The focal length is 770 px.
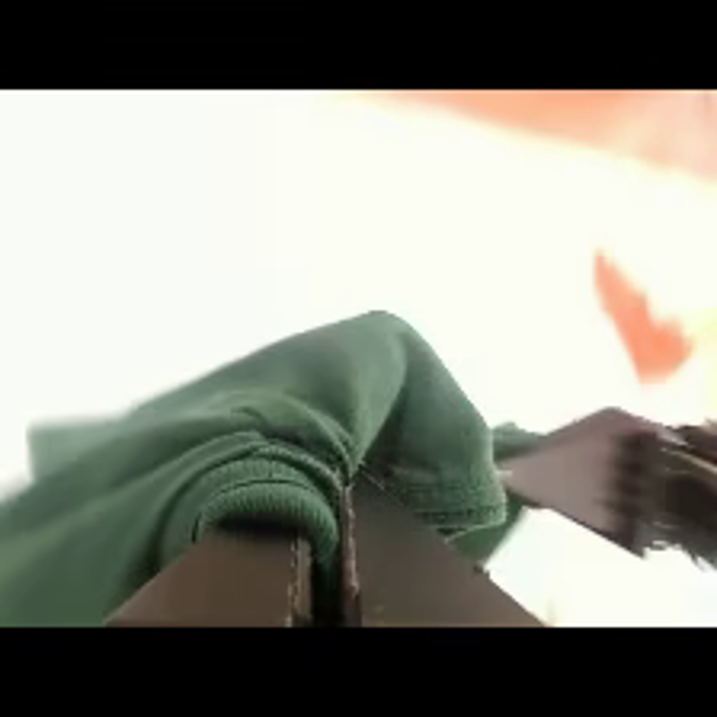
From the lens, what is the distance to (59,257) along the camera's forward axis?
0.513m

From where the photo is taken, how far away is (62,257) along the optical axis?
0.514m

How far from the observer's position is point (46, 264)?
0.505 m
